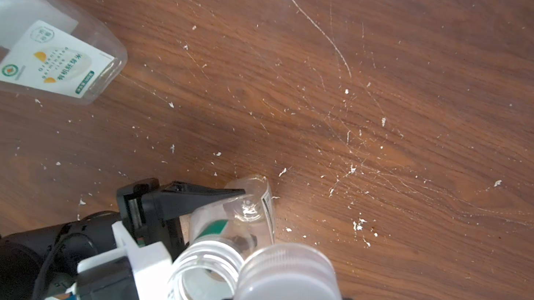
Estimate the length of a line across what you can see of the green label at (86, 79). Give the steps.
Real size: about 3.0 cm
Edge pixels: (76, 93), (93, 71)
Apparent size = sqrt((93 - 76)^2 + (93 - 71)^2) = 28 px
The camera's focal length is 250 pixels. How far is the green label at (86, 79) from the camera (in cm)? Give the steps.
Distance from the camera = focal length * real size / apparent size = 250 * 3.0 / 28 = 26.8 cm
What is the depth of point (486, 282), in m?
0.337
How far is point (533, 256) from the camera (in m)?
0.335
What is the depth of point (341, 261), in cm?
32.9
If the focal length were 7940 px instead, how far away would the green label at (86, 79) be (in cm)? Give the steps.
Distance from the camera = focal length * real size / apparent size = 7940 * 3.0 / 28 = 850.7 cm
